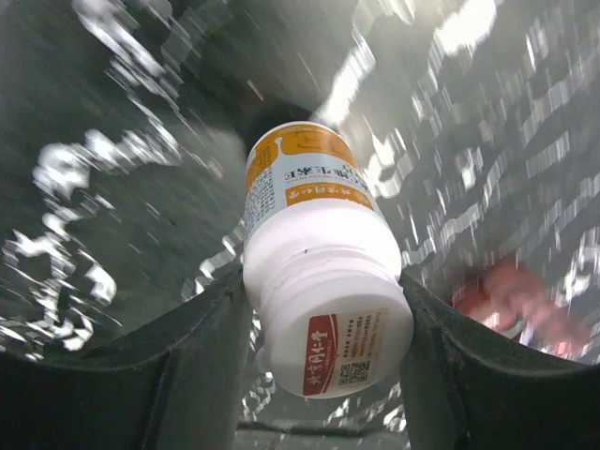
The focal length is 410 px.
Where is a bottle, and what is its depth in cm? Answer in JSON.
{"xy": [326, 282], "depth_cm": 9.5}
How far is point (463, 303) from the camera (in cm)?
30.0
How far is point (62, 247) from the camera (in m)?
0.212
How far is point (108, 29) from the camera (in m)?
0.153
